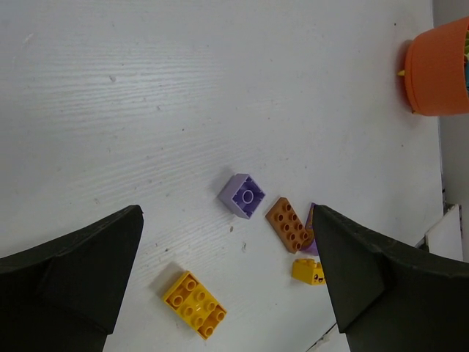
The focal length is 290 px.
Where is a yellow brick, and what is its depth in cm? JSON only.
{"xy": [187, 297], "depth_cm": 24.5}
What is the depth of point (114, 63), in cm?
21.8
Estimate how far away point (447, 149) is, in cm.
67.4
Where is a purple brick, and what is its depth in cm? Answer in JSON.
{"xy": [242, 194], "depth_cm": 27.1}
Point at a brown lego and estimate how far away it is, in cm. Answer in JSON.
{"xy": [281, 216], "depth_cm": 32.1}
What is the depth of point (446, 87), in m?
0.432
